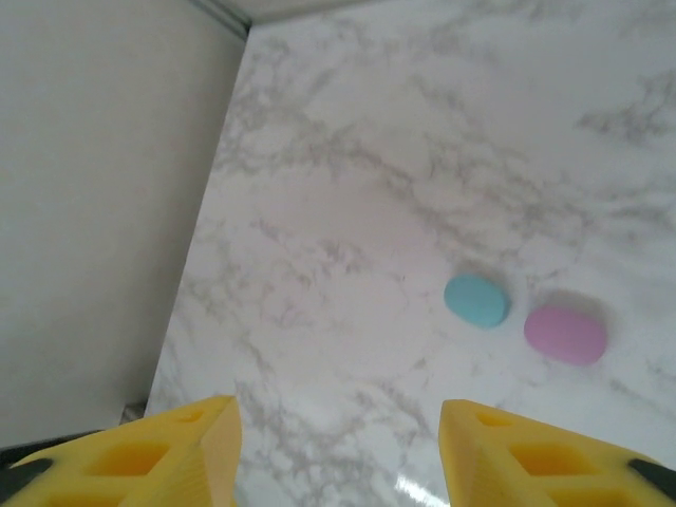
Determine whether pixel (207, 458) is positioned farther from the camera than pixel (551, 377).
no
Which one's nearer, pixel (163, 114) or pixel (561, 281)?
pixel (561, 281)
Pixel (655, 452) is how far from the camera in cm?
30.4 cm
